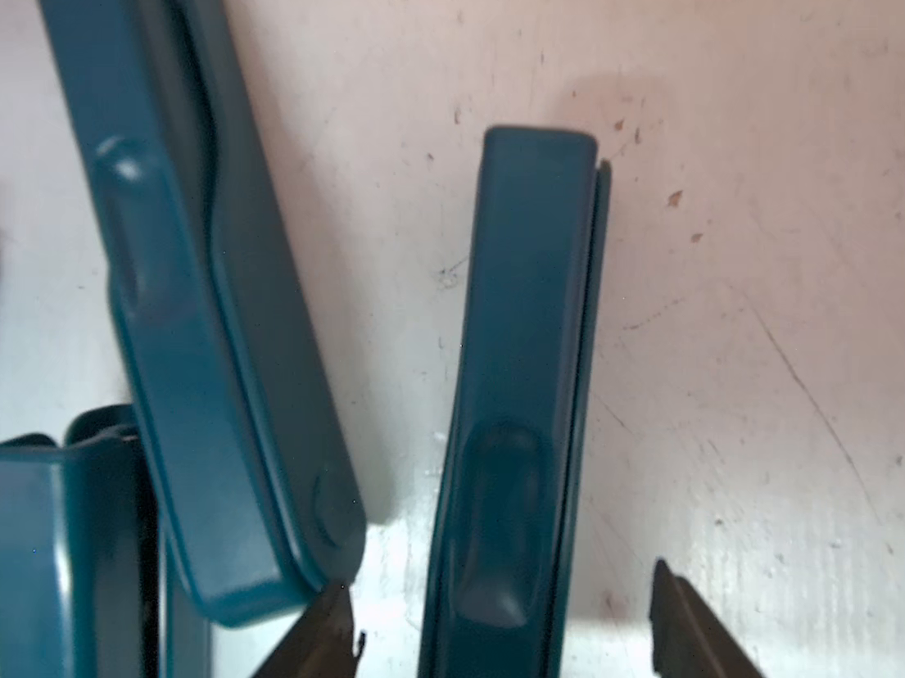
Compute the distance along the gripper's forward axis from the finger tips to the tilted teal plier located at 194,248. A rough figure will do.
4 cm
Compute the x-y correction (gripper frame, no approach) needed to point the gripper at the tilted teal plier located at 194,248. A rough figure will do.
Left 7 cm / up 5 cm
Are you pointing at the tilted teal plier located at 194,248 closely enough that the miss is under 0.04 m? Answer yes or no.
No
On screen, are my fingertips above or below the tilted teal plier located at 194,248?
Below
